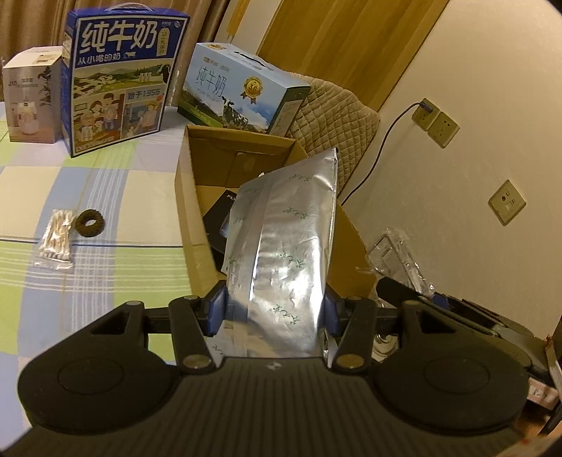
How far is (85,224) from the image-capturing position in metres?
0.338

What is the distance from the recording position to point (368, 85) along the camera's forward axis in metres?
0.769

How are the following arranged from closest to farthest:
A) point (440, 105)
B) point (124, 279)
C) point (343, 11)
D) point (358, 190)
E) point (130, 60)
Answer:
1. point (124, 279)
2. point (130, 60)
3. point (343, 11)
4. point (440, 105)
5. point (358, 190)

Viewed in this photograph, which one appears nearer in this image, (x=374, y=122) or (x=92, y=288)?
(x=92, y=288)

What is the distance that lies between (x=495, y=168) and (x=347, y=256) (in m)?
0.536

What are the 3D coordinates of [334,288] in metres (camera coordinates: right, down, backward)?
(0.098, 0.105, -0.405)

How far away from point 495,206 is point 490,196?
0.032 metres

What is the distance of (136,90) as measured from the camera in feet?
1.375

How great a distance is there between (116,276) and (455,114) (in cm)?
91.3

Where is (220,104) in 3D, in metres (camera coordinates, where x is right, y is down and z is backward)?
(-0.124, -0.278, -0.563)

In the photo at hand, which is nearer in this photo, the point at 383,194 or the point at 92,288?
the point at 92,288

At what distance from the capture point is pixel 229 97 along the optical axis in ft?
1.782

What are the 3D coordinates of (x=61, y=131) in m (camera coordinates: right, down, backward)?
(-0.456, -0.196, -0.400)

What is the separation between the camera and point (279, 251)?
14.5cm

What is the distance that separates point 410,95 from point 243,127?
611mm

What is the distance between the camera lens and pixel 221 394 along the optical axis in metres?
0.048

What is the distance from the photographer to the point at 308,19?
0.550 meters

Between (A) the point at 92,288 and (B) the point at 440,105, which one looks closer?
(A) the point at 92,288

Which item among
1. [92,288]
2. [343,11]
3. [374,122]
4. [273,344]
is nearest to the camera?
[273,344]

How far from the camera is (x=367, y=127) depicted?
847 millimetres

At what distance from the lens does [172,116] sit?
0.618 metres

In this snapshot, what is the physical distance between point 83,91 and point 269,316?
47.2 centimetres

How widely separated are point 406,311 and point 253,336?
0.078m
